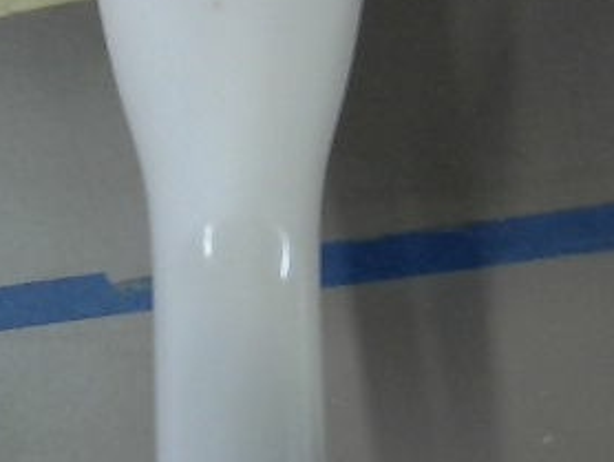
Q: From where the camera stands, is point (43, 443) or point (188, 341) closer?
A: Point (188, 341).
Q: Which sits further from the lens, point (460, 438) or point (230, 67)?
A: Point (460, 438).
Q: Point (226, 399) or point (471, 339): which one is farther away from the camera?
A: Point (471, 339).
Q: I want to know how far point (482, 85) is from the camera.
A: 204 mm.
Q: What is the direct line distance between point (188, 341) and point (230, 67)?
A: 36 mm.
